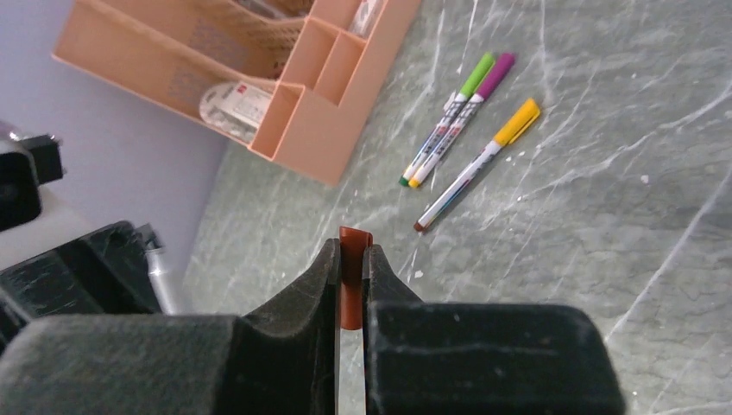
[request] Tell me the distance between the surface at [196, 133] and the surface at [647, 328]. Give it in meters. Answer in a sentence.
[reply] The distance of the surface at [196, 133] from the surface at [647, 328] is about 0.714 m.
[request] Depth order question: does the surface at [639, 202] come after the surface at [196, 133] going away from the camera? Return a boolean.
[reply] false
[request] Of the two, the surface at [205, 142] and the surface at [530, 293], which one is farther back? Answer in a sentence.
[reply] Depth comparison of the surface at [205, 142] and the surface at [530, 293]: the farther is the surface at [205, 142].
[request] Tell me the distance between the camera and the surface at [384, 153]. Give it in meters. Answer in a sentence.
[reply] The surface at [384, 153] sits 0.402 m from the camera.
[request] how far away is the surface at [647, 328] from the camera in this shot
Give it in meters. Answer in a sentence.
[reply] In this image, the depth of the surface at [647, 328] is roughly 0.209 m.
